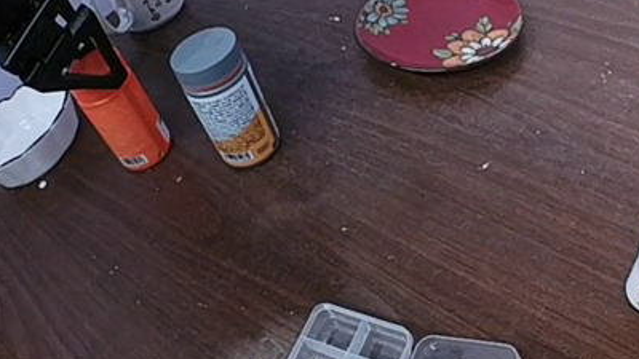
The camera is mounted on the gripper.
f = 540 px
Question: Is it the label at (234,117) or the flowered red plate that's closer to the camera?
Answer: the label

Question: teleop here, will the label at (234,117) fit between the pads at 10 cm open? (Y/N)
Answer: Y

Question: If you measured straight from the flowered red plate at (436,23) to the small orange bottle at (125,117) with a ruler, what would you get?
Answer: That's roughly 29.6 cm.

